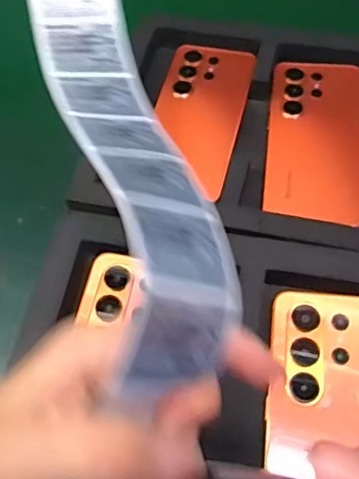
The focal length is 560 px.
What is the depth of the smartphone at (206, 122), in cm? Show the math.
Edges: (248, 52), (208, 198)
True size across the view ≈ 13.2 cm
Size in pixels = √((248 − 208)² + (198 − 52)²) = 151 px
Distance = focal length × true size / size in pixels = 560 × 13.2 / 151 = 49.0 cm
